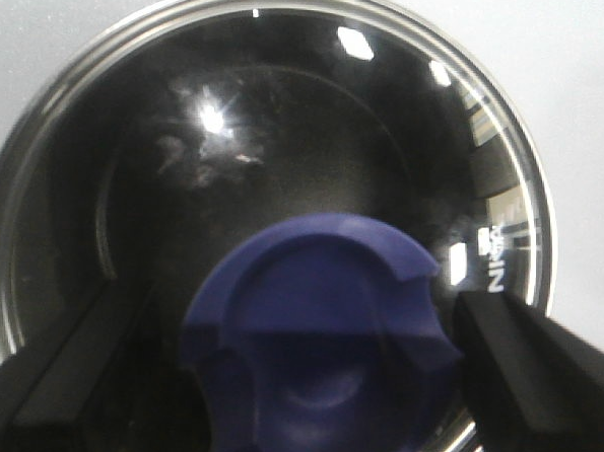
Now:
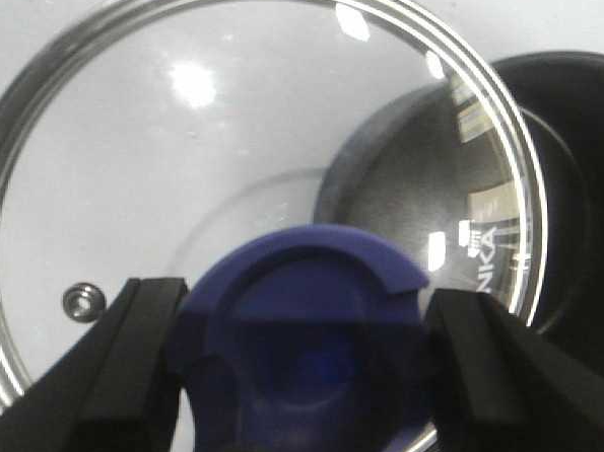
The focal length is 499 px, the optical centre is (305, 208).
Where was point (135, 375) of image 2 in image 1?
on the gripper
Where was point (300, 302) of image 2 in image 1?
moved
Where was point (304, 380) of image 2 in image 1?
moved
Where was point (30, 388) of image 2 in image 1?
on the gripper
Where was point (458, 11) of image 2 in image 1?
out of view
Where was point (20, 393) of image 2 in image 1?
out of view
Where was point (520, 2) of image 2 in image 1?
out of view
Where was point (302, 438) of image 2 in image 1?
moved
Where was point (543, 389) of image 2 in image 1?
on the gripper
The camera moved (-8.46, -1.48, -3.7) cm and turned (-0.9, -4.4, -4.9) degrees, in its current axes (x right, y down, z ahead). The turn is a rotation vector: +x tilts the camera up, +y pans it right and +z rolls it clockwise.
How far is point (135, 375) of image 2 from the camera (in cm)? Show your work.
Match in image 1: it moves with the camera, so can't triangulate
Estimated depth ≈ 8.2 cm
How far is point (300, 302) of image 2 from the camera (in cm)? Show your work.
Match in image 1: it moved, so can't triangulate
Estimated depth ≈ 9.8 cm
